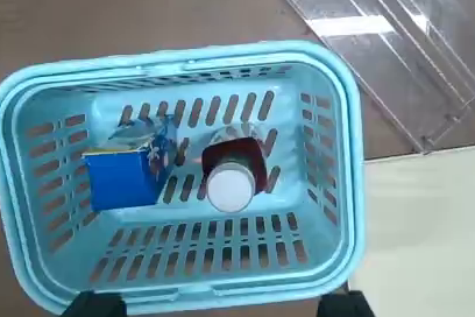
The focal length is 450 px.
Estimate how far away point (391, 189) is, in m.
0.580
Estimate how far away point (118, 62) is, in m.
0.370
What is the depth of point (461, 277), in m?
0.606
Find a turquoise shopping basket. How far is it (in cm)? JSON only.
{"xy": [174, 255], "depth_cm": 49.1}
